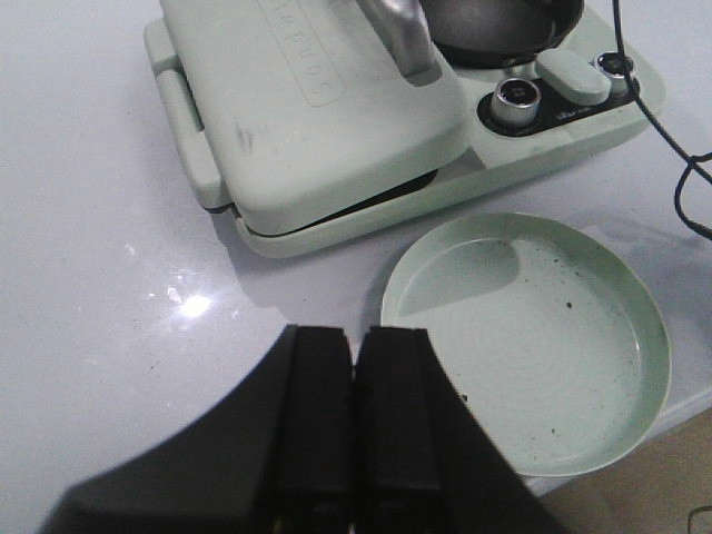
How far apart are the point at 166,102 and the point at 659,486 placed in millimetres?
1144

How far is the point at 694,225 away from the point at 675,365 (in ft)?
0.403

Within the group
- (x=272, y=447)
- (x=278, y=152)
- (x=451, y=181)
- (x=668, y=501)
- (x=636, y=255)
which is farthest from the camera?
(x=668, y=501)

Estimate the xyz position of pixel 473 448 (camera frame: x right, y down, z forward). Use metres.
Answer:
(0.016, 0.028, 0.077)

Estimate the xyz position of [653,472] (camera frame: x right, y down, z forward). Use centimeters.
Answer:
(58.4, 44.8, 108.9)

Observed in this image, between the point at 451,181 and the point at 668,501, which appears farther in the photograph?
the point at 668,501

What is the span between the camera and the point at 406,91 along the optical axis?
1.137ft

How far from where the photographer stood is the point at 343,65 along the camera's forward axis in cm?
36.2

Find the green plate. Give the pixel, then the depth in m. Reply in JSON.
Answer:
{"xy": [534, 335], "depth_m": 0.375}

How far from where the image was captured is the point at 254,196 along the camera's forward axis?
328mm

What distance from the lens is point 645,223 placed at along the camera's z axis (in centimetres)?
42.9

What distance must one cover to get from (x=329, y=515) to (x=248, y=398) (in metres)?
0.021

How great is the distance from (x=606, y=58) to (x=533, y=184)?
4.19 inches

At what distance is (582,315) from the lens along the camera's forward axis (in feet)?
1.259

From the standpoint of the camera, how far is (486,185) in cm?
40.2

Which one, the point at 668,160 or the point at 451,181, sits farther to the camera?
the point at 668,160

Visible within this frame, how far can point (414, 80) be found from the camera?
349 mm

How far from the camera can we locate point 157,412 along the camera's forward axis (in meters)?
0.350
